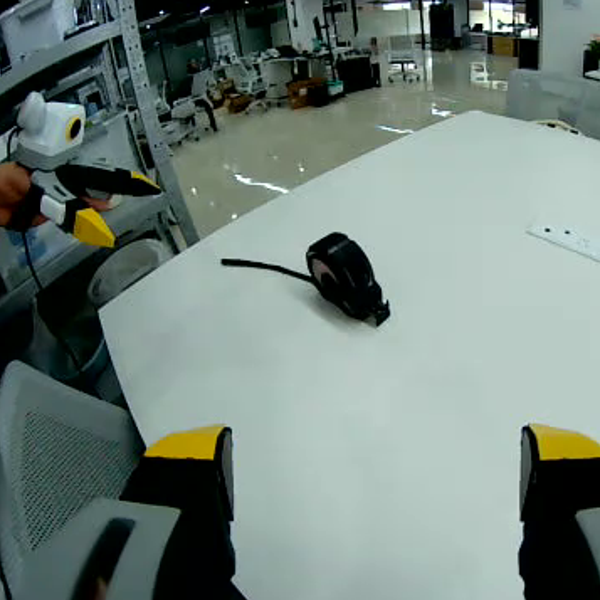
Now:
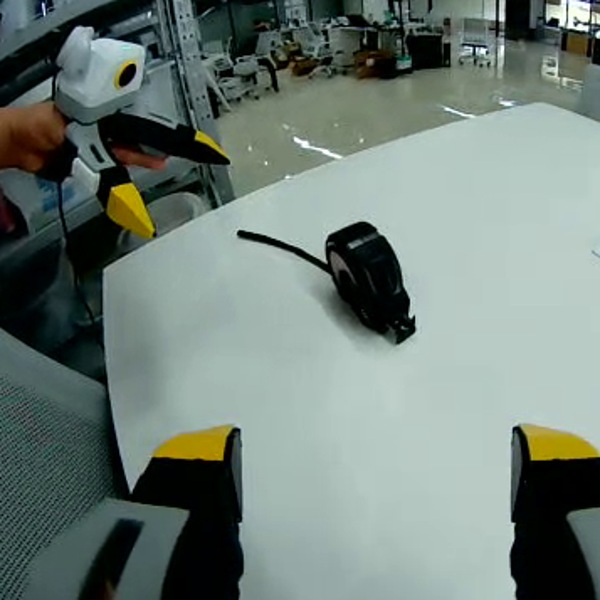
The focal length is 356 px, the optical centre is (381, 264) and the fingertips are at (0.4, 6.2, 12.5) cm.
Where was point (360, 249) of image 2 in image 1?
[337, 253]
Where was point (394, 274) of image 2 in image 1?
[366, 270]
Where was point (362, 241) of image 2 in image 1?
[337, 247]
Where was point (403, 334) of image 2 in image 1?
[380, 317]
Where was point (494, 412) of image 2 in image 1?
[474, 387]
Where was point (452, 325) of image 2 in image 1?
[425, 312]
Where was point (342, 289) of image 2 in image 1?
[324, 291]
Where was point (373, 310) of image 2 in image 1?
[355, 301]
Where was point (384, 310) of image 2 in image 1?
[363, 299]
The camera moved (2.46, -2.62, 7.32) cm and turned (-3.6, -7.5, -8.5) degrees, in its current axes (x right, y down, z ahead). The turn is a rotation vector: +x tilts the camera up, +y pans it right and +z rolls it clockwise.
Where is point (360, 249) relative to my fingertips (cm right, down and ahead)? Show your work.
Match in image 1: (337, 253)
Lens distortion: small
Without the rotation = (337, 253) rotated by (3.6, 7.5, 8.5) degrees = (387, 228)
Disparity in x = 387 - 360 = 27 px
Pixels from centre = 387 - 381 = 6 px
Depth = (focal length * move right - pixels from centre * move ahead) / disparity = (356 * 2.46 - 6 * 7.32) / 27 = (875.76 - 43.92) / 27 = 831.84 / 27 = 30.8 cm
Right of the camera = (x - centre x) * depth / focal length = (360 - 381) * 30.8 / 356 = -1.8 cm
Down from the camera = (y - centre y) * depth / focal length = (249 - 264) * 30.8 / 356 = -1.3 cm
Offset = (right, down, depth) - fingertips = (-1.8, -1.3, 30.8) - (0.4, 6.2, 12.5) = (-2.2, -7.5, 18.3) cm
Would the fingertips close on that exact spot? no
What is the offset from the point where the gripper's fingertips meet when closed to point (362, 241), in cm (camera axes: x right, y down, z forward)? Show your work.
Match in image 1: (337, 247)
Lens distortion: small
Without the rotation = (337, 247) rotated by (3.6, 7.5, 8.5) degrees = (388, 222)
Disparity in x = 388 - 362 = 26 px
Pixels from centre = 388 - 381 = 7 px
Depth = (focal length * move right - pixels from centre * move ahead) / disparity = (356 * 2.46 - 7 * 7.32) / 26 = (875.76 - 51.24) / 26 = 824.52 / 26 = 31.7 cm
Right of the camera = (x - centre x) * depth / focal length = (362 - 381) * 31.7 / 356 = -1.7 cm
Down from the camera = (y - centre y) * depth / focal length = (241 - 264) * 31.7 / 356 = -2.0 cm
Offset = (right, down, depth) - fingertips = (-1.7, -2.0, 31.7) - (0.4, 6.2, 12.5) = (-2.1, -8.2, 19.2) cm
Would the fingertips close on that exact spot? no
